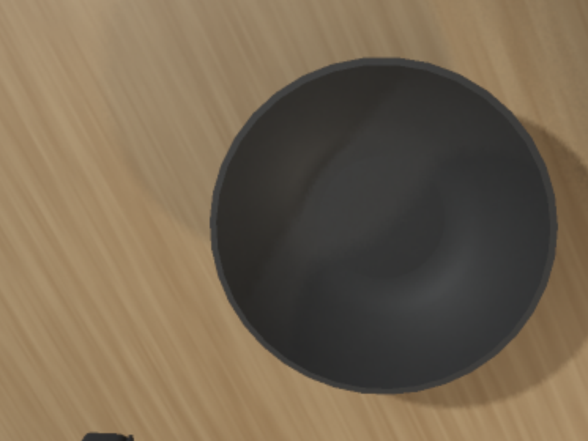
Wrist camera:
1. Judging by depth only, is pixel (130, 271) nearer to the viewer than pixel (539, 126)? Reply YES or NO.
NO
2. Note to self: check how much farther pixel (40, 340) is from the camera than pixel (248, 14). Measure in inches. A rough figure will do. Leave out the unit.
2
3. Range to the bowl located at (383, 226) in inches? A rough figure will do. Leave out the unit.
12
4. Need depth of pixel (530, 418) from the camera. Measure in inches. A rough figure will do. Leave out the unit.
13
